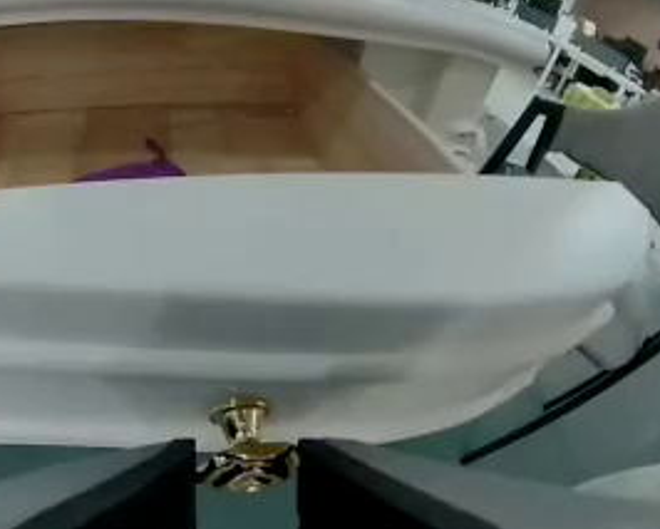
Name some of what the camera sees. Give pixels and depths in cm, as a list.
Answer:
- drawer (147, 284): 7.5 cm
- small brass knob (249, 433): 10.2 cm

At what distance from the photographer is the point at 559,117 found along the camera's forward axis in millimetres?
774

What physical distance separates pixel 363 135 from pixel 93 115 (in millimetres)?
224

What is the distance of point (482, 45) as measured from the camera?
24.9cm

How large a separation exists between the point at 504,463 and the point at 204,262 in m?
1.006

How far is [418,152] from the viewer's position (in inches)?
8.32

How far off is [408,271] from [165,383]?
71 mm

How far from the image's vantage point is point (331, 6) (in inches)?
7.11

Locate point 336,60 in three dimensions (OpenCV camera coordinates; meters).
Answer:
(0.009, -0.158, 0.274)

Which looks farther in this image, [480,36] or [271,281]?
[480,36]

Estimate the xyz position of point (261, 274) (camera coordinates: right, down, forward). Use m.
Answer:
(-0.015, 0.002, 0.082)

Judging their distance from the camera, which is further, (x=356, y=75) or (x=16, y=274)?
(x=356, y=75)

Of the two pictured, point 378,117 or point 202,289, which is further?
point 378,117

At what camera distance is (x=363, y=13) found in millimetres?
191

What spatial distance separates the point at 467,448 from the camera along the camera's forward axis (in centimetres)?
84.8

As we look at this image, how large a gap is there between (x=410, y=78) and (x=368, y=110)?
0.215ft

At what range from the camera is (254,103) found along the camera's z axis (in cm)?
32.7

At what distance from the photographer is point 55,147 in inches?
9.01
